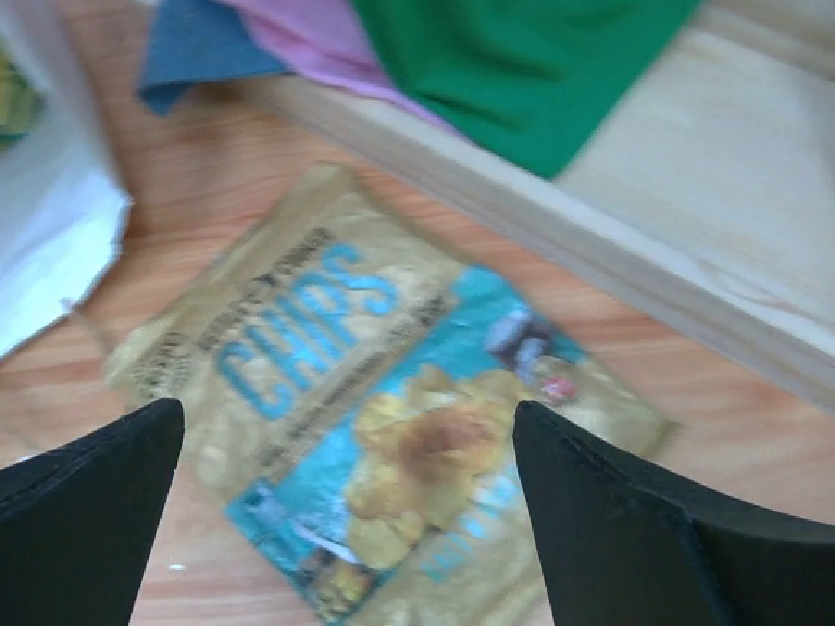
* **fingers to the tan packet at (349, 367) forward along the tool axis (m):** 0.12
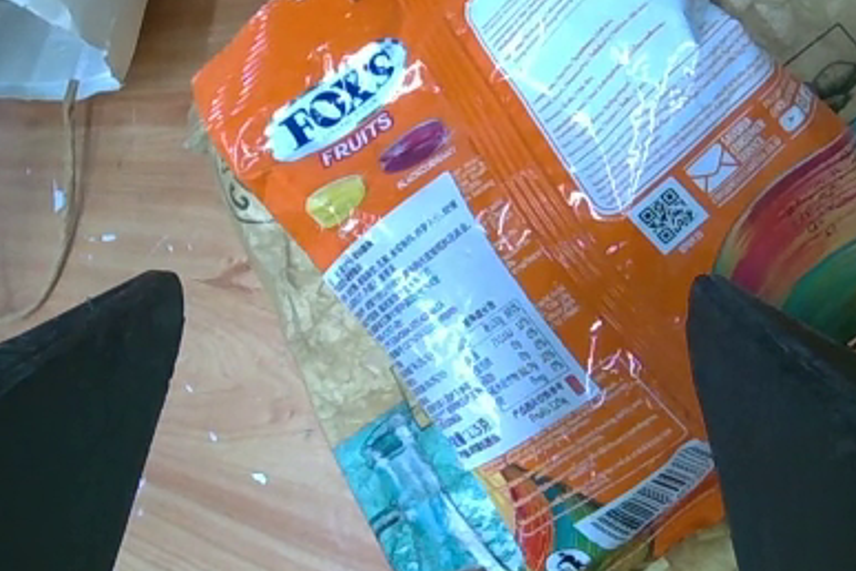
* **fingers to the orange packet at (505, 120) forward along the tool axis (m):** 0.05
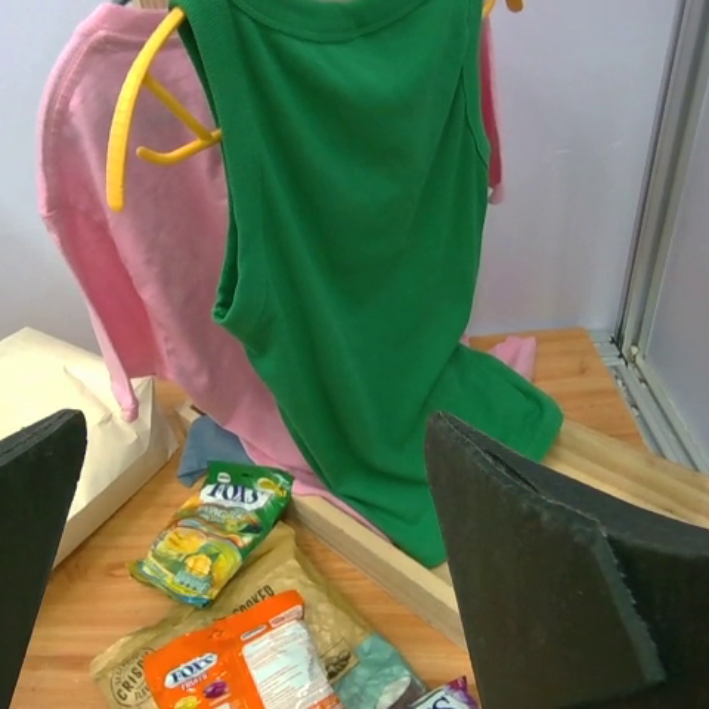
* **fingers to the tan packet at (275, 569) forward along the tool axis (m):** 0.10
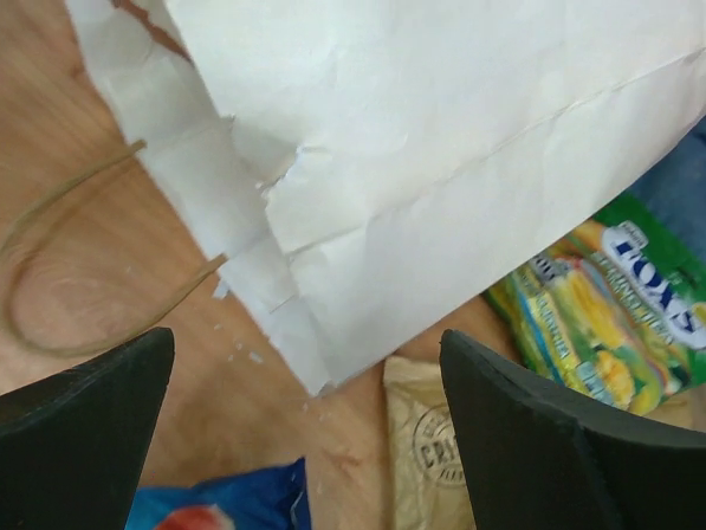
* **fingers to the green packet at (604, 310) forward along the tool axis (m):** 0.08
